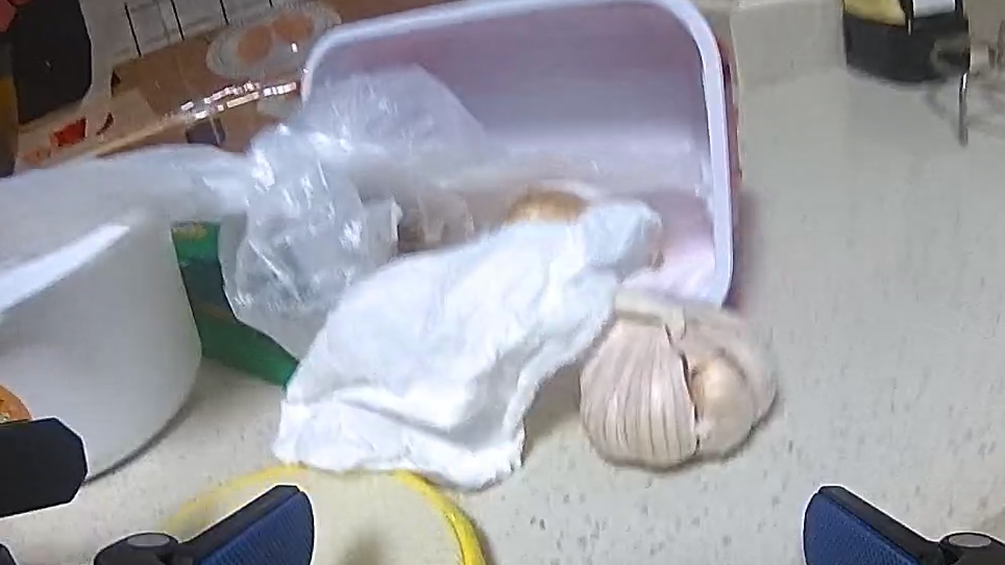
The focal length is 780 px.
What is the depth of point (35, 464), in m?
0.14
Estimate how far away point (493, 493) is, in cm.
20.2
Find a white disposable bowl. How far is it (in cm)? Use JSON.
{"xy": [86, 338], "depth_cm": 22.1}
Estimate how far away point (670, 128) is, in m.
0.25
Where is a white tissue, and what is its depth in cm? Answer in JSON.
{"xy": [427, 366], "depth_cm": 20.0}
